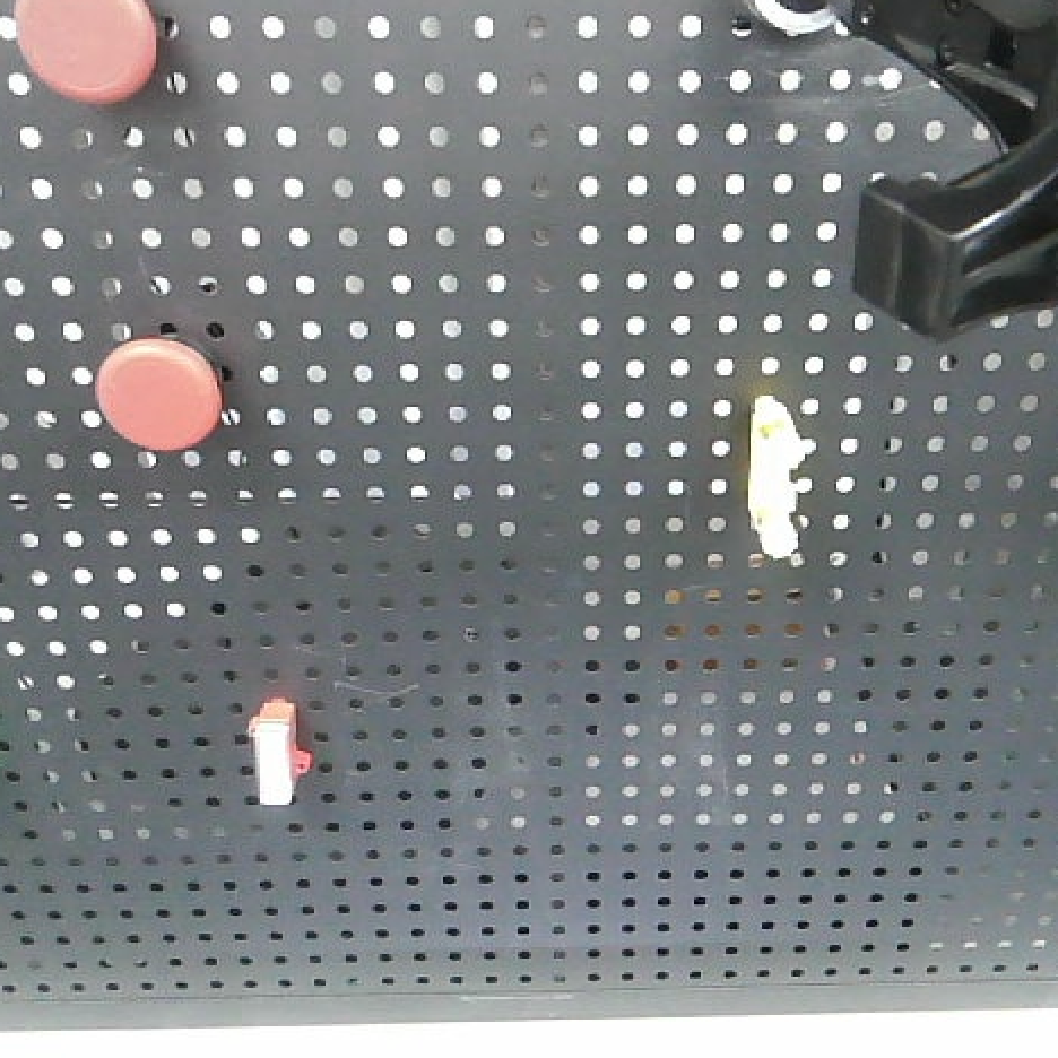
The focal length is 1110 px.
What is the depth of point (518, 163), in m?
0.358
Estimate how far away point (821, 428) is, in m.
0.402
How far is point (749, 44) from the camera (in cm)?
34.6
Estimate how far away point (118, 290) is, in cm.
37.2
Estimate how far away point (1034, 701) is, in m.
0.460
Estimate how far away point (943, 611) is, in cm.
43.8
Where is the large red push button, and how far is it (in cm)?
(159, 394), 36.4 cm
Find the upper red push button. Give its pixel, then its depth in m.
(89, 37), 0.316 m
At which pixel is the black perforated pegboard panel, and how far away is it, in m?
(401, 491), 0.407 m
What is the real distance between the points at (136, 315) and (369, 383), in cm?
8.0
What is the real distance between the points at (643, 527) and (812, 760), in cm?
13.2
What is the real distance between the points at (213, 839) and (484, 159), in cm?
31.1
